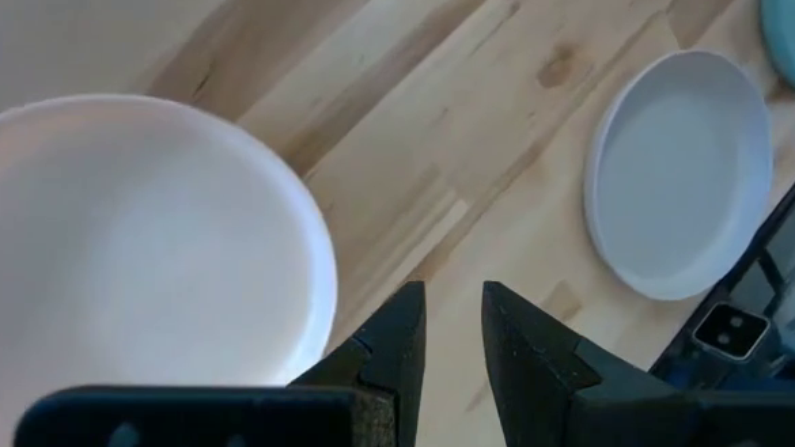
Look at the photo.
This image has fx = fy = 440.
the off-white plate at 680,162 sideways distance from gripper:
19.6 cm right
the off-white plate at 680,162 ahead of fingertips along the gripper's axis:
24.7 cm
